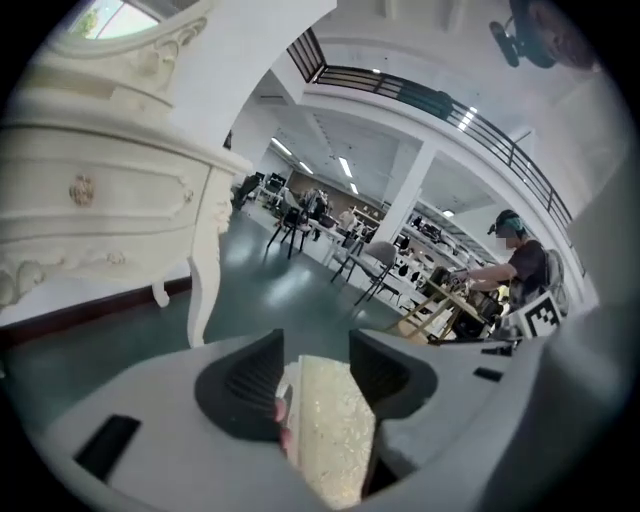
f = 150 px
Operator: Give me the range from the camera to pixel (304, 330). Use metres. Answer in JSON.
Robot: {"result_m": 0.96}
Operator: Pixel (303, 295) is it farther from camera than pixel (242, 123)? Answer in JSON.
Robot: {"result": false}
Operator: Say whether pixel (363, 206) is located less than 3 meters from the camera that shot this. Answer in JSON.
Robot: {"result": false}
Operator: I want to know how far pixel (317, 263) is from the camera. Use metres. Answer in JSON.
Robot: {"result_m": 2.24}
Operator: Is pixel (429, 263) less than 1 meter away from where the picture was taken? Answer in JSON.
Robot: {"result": false}
